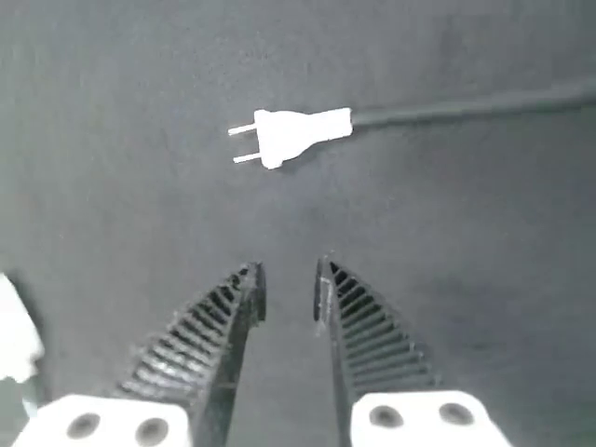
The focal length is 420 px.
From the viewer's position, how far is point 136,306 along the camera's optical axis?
222 mm

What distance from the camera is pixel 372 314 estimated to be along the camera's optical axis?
10.3 cm

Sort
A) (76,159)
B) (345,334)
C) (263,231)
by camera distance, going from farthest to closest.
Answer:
1. (76,159)
2. (263,231)
3. (345,334)

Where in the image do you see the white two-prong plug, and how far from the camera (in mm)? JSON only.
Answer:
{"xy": [298, 135], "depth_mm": 176}

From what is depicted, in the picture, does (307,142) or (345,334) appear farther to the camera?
(307,142)

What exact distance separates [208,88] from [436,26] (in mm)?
100

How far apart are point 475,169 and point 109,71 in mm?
179

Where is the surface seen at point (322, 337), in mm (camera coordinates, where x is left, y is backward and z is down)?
(-13, -185, 52)

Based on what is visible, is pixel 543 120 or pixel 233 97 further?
pixel 233 97

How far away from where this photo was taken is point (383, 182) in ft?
0.555

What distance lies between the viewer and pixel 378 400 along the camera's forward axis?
0.077 m

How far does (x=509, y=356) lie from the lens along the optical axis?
15.8 centimetres

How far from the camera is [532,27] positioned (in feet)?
0.478

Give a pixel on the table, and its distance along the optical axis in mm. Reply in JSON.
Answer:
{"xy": [484, 242], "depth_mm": 158}

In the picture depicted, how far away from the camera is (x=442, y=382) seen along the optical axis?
8.5cm

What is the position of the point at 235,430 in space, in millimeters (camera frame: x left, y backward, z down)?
(28, -205, 103)

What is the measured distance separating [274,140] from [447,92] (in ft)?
0.231

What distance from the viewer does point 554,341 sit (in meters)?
0.152

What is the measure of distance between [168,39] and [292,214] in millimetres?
102
